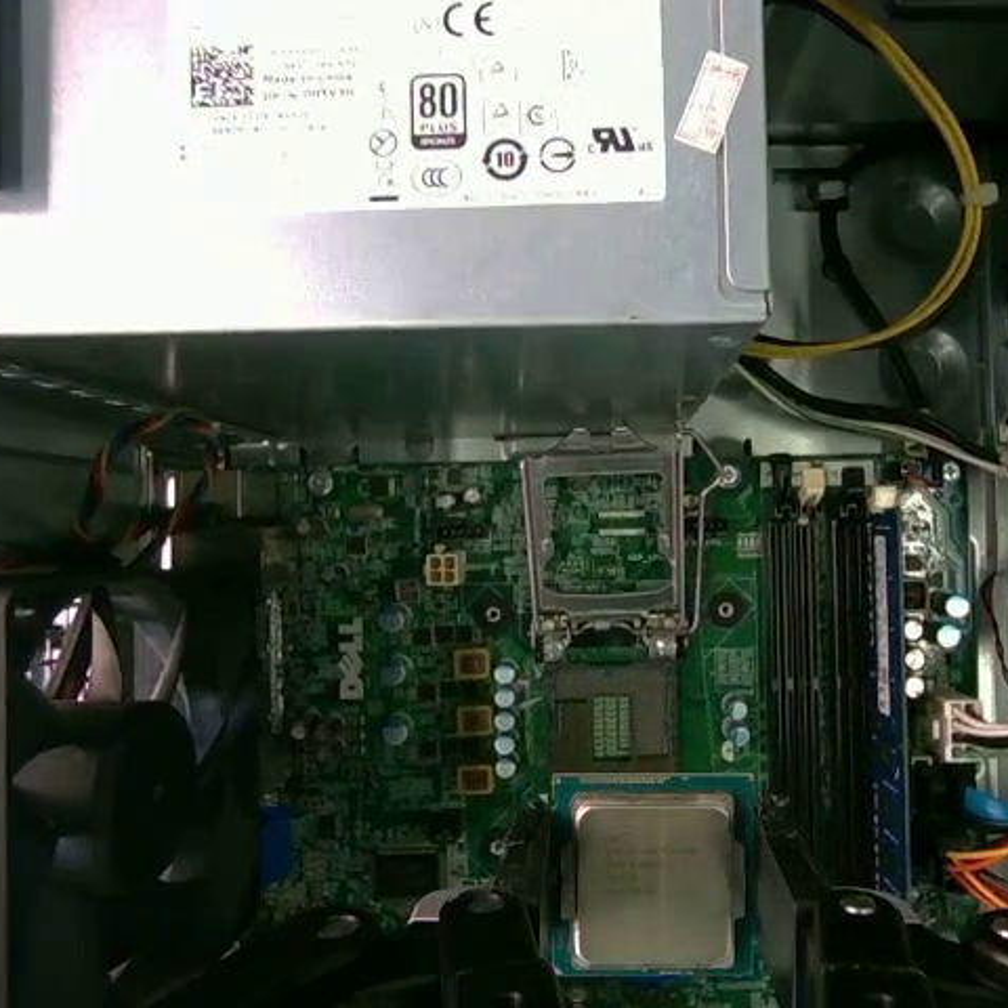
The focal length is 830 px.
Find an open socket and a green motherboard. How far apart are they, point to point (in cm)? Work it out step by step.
Open socket: at (612, 723), depth ≈ 26.7 cm
Green motherboard: at (387, 631), depth ≈ 26.3 cm
Difference across the image ≈ 7.7 cm
Depth difference = 26.7 - 26.3 = 0.4 cm
Distance = √(difference across the image² + depth difference²) = √(7.7² + 0.4²) = 7.7 cm
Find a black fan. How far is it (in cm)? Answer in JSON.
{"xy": [61, 799], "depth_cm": 15.2}
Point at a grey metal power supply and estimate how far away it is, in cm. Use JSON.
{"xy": [355, 171], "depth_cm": 13.0}
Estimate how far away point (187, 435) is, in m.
0.221
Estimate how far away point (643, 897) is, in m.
0.150
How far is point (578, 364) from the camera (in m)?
0.160
